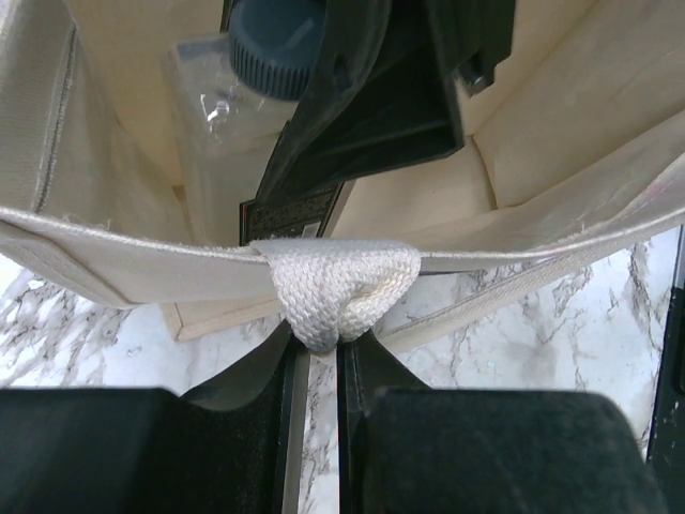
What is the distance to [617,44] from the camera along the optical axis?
0.250 meters

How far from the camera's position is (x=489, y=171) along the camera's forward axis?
0.419 meters

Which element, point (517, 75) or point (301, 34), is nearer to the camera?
point (301, 34)

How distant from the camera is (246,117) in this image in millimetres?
134

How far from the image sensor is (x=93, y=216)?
0.482 feet

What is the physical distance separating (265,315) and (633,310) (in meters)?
0.371

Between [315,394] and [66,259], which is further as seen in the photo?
[315,394]

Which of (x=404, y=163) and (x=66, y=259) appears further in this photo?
(x=404, y=163)

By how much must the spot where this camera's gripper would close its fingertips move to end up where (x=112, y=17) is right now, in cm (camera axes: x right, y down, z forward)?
(-10.6, -13.7, 5.3)

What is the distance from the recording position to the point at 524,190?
14.36 inches

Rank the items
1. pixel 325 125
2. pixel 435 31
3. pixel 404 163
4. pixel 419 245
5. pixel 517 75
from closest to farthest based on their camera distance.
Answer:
1. pixel 435 31
2. pixel 325 125
3. pixel 404 163
4. pixel 517 75
5. pixel 419 245

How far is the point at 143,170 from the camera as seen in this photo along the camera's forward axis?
11.79 inches

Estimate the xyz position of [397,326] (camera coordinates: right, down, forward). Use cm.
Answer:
(4.7, 5.9, 38.9)

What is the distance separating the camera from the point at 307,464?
341mm

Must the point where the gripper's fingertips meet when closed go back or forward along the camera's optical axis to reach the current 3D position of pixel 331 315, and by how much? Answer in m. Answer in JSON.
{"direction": "back", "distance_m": 0.052}

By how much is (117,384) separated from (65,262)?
0.901ft

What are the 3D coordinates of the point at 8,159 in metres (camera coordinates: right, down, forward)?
(-0.078, -0.024, 0.096)

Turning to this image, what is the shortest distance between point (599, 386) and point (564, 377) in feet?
0.120

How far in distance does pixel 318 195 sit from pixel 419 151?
0.056 m

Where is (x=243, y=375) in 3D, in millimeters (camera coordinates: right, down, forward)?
(-21, 23, 85)

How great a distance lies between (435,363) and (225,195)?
0.282m

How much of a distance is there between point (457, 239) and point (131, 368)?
30.9 cm

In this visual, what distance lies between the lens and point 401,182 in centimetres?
42.2

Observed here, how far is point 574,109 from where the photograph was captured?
0.292 metres

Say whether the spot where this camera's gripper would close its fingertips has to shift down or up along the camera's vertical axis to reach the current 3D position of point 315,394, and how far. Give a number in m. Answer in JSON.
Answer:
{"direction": "down", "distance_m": 0.094}

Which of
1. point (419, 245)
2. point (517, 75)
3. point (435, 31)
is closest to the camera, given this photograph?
point (435, 31)

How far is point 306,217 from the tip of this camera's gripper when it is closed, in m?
0.068
